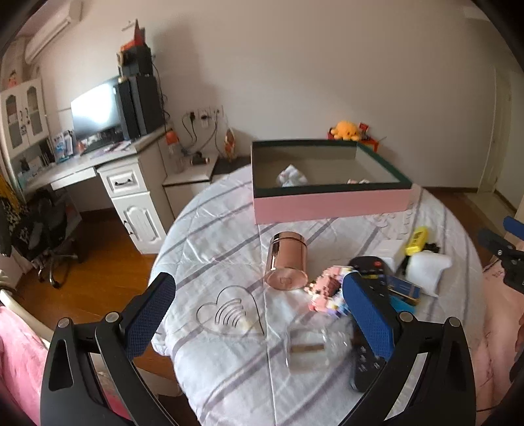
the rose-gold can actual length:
6 cm
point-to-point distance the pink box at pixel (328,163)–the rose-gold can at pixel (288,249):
34 cm
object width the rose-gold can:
4 cm
